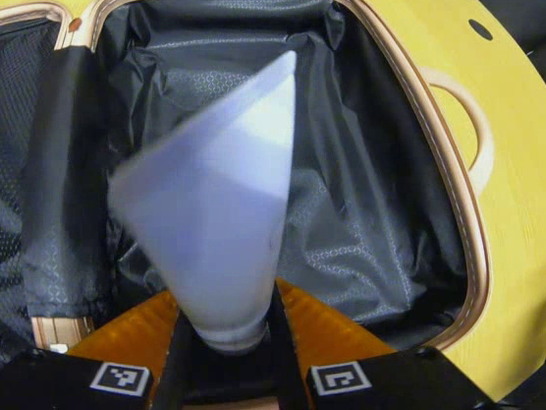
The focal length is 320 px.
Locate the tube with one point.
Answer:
[220,211]

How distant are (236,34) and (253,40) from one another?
18 mm

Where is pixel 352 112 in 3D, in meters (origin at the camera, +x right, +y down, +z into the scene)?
(0.066, -0.083, 0.238)

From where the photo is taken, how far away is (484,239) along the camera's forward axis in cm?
14.9

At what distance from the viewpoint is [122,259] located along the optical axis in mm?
170

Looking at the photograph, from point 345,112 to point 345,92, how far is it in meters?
0.021

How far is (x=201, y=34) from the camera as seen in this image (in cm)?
22.2

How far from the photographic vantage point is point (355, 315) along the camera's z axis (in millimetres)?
198

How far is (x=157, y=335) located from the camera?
0.098m

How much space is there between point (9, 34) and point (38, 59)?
53mm

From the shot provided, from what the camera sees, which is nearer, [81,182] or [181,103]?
[81,182]

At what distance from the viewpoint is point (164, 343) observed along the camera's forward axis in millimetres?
94

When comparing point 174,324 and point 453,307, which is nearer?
point 174,324

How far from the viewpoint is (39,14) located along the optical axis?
0.141 m

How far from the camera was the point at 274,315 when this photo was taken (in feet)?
0.389

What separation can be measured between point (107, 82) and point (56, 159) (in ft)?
0.275

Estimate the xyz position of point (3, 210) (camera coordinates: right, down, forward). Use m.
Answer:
(-0.149, 0.012, 0.127)

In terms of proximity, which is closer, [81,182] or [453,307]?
[81,182]
